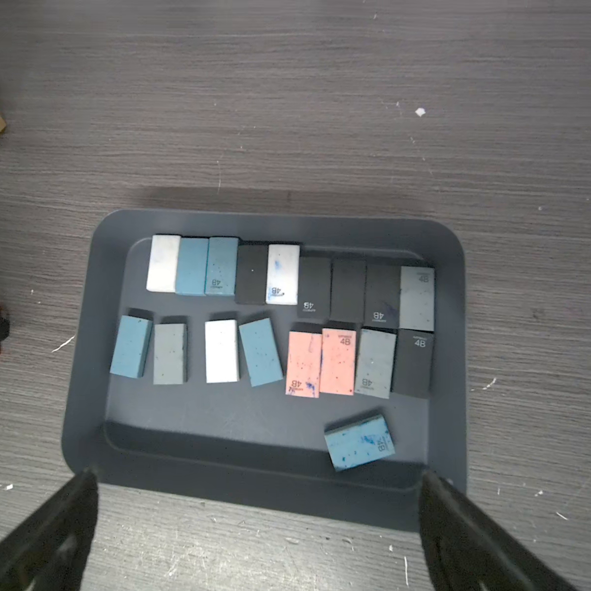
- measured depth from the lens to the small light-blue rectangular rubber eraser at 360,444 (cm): 23.7
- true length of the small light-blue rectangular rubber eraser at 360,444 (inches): 1.8
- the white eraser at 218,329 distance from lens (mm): 260
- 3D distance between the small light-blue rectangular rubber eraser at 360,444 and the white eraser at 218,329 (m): 0.131
